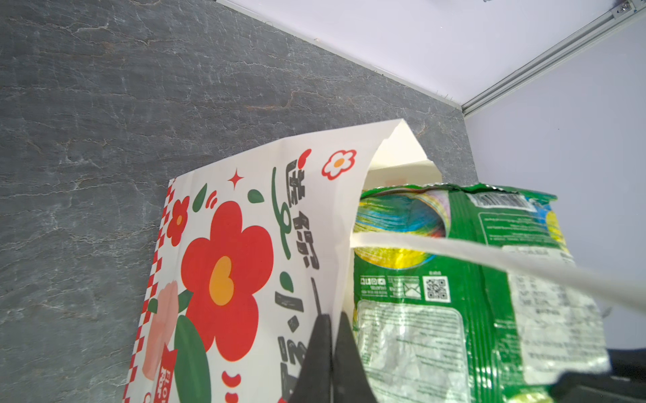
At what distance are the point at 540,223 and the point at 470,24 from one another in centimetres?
60.1

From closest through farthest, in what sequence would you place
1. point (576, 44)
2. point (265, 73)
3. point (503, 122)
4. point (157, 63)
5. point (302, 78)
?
point (157, 63) < point (265, 73) < point (302, 78) < point (576, 44) < point (503, 122)

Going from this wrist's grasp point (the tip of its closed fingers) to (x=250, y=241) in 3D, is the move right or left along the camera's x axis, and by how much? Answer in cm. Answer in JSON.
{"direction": "left", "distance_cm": 4.7}

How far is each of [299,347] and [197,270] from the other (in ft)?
0.361

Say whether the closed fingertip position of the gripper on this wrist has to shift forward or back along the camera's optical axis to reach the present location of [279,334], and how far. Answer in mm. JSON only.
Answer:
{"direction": "forward", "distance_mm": 17}

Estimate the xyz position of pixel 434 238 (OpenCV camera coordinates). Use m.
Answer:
(0.060, 0.021, 0.128)

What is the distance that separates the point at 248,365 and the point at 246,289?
0.117 feet

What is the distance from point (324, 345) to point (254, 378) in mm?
68

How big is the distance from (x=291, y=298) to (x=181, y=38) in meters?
0.441

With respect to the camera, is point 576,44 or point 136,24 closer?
point 136,24

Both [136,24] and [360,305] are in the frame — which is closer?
[360,305]

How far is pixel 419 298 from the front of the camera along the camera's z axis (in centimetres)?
12.6

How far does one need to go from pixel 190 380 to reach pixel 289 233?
0.117 m

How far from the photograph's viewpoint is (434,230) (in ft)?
0.431

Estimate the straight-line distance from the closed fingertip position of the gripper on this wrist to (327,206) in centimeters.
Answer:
4.9

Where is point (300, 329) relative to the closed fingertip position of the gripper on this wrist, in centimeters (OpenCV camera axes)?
(-1.1, 0.5, 1.0)

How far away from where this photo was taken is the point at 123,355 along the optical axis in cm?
24.8

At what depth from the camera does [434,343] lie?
0.118 metres

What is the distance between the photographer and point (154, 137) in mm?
312

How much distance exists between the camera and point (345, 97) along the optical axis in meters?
0.512

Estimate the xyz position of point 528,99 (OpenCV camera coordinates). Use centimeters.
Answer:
(59.2, -27.2, 66.7)

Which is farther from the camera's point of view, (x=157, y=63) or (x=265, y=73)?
(x=265, y=73)

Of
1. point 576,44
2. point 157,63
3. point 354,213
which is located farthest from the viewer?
point 576,44

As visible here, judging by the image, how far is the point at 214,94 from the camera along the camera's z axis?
1.208ft

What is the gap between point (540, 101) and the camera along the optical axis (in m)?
0.643

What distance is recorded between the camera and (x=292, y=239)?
11.8cm

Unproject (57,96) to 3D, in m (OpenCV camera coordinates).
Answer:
(-0.326, -0.115, 0.274)
